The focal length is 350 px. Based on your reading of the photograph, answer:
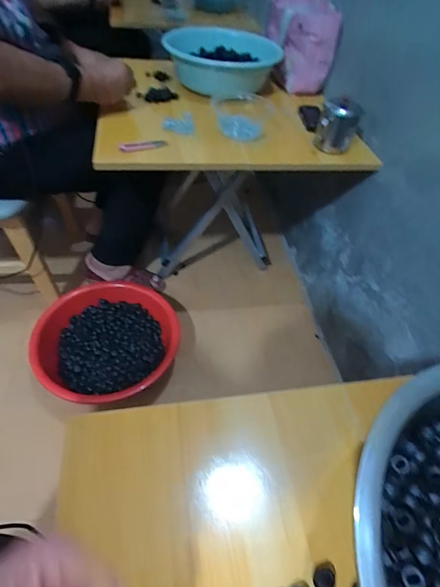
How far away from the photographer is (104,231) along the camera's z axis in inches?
46.04

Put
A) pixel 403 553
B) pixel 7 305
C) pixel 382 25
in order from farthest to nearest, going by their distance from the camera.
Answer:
pixel 7 305
pixel 382 25
pixel 403 553

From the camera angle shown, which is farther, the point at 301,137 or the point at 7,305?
the point at 7,305

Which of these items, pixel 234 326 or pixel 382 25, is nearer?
pixel 382 25

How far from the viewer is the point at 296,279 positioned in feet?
3.709

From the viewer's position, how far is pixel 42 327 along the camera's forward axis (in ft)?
2.994

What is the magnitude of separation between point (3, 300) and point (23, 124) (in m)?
0.602

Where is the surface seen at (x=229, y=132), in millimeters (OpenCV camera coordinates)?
(21, -359, 786)

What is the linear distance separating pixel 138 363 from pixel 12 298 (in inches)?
19.18

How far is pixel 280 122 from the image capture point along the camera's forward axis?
82.6cm

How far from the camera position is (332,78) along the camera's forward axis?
36.59 inches

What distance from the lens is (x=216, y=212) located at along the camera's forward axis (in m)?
1.012

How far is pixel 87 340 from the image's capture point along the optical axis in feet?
2.939

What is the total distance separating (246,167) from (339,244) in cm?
37.7

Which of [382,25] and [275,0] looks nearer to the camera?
[382,25]

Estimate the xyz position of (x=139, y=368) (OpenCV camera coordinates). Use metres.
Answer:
(-0.198, 0.185, 0.868)

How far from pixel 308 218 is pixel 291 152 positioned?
342mm

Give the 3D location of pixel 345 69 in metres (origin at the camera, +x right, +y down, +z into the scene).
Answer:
(0.313, -0.560, 0.880)

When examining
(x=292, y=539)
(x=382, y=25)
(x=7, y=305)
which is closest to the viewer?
(x=292, y=539)

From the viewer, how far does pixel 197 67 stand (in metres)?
0.767

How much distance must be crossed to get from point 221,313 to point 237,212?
0.308m

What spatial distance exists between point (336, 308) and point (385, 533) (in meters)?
0.770

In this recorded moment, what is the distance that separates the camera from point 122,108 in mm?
833
